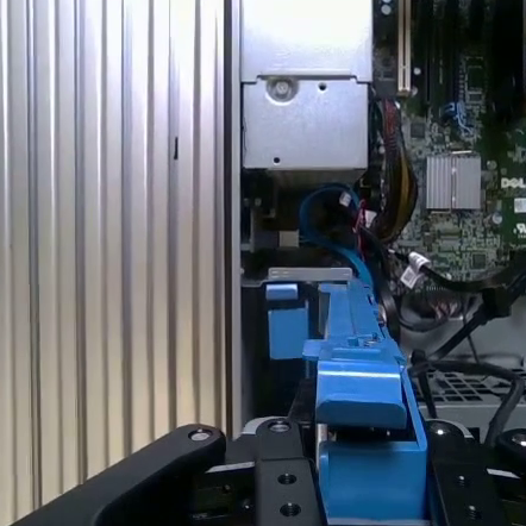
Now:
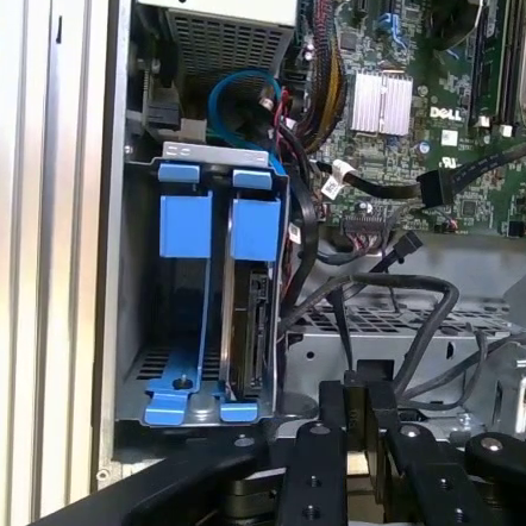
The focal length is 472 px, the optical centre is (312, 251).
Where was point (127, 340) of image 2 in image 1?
[245, 418]
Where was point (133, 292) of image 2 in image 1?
[248, 377]
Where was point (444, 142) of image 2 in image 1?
[517, 209]
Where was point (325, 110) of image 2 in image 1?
[399, 207]
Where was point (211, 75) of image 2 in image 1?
[300, 188]
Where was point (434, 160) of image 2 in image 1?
[509, 227]
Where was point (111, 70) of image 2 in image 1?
[227, 222]
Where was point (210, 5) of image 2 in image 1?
[298, 161]
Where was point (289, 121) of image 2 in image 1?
[369, 215]
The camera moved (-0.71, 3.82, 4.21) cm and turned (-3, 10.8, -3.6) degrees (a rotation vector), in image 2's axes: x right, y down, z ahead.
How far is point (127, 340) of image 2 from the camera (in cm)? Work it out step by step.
Same point in image 1: (245, 418)
Lens distortion: small
Without the rotation = (245, 418) rotated by (3, -10.8, 3.6) degrees = (142, 390)
Shift in y = 390 - 340 = 50 px
Pixels from centre = 390 - 251 = 139 px
Depth = (focal length · move down - pixels from centre · move ahead) / shift = (472 · 3.82 - 139 · 4.21) / 50 = (1803.04 - 585.19) / 50 = 1217.85 / 50 = 24.4 cm
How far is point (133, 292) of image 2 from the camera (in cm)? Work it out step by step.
Same point in image 1: (248, 377)
Lens distortion: small
Without the rotation = (248, 377) rotated by (3, -10.8, 3.6) degrees = (148, 349)
Shift in y = 349 - 292 = 57 px
Pixels from centre = 349 - 251 = 98 px
Depth = (focal length · move down - pixels from centre · move ahead) / shift = (472 · 3.82 - 98 · 4.21) / 57 = (1803.04 - 412.58) / 57 = 1390.46 / 57 = 24.4 cm
